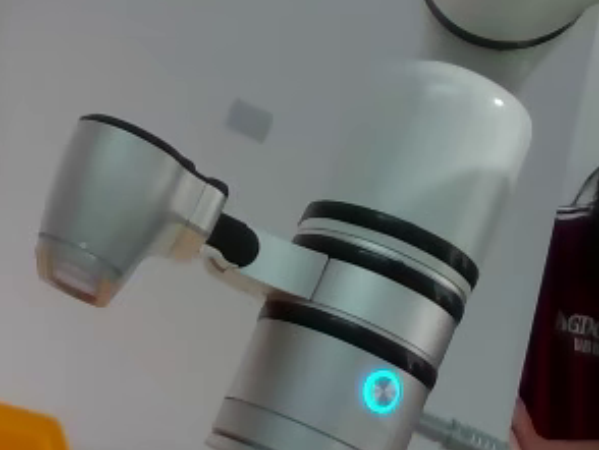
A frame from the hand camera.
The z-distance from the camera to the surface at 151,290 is 807 millimetres.
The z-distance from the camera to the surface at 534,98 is 770 millimetres.
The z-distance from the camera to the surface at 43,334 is 820 millimetres.
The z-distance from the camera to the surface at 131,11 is 803 millimetres.
